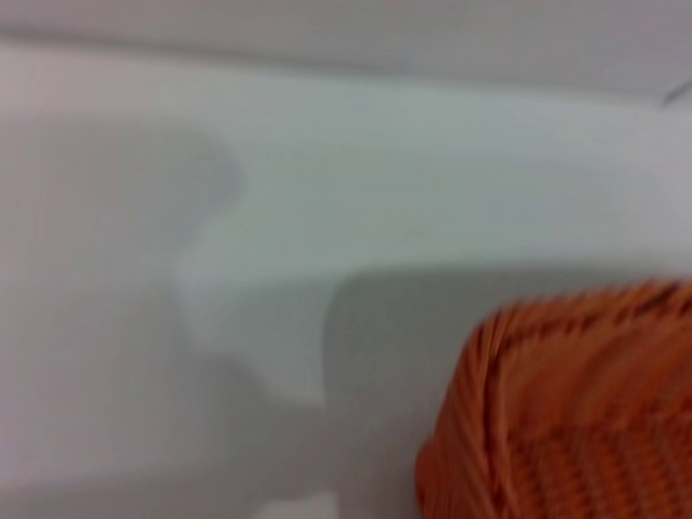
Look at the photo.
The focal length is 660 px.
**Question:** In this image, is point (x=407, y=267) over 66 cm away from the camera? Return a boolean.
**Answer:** false

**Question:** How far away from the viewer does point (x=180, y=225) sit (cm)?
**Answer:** 25.4 cm

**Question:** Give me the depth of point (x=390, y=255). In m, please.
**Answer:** 0.281 m

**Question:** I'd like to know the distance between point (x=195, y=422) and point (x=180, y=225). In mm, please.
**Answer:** 74 mm

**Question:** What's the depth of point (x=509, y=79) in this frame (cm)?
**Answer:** 34.1 cm

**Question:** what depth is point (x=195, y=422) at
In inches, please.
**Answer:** 9.1 in

